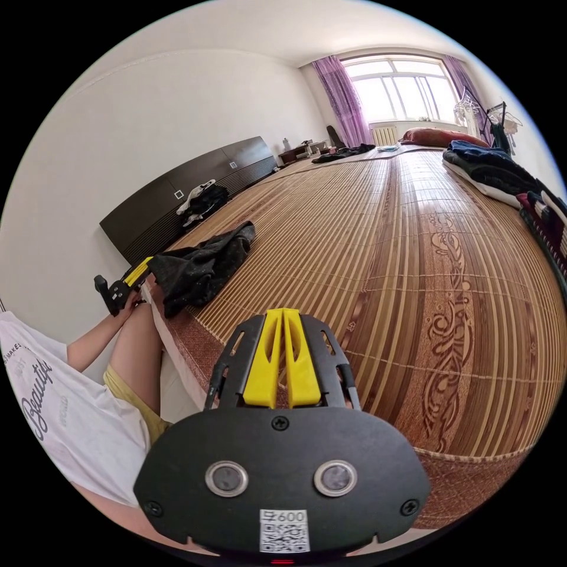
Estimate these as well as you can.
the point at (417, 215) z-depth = 24.5 cm
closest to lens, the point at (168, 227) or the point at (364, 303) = the point at (364, 303)
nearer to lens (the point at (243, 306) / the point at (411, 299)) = the point at (411, 299)
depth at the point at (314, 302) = 22.1 cm
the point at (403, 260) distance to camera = 20.1 cm
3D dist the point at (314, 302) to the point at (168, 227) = 166.7 cm
